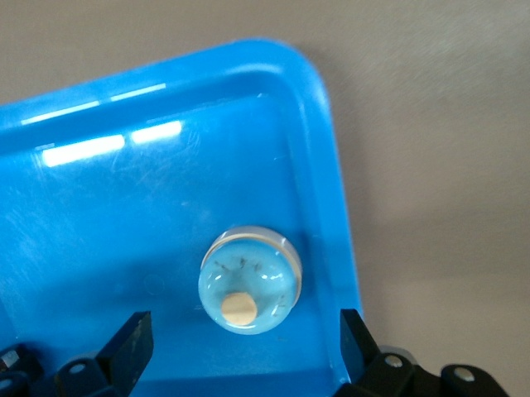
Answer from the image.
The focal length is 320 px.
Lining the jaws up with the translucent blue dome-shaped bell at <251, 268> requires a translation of 3 millimetres to the right and 22 millimetres up.
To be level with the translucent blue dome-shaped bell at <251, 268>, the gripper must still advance 9 millimetres.
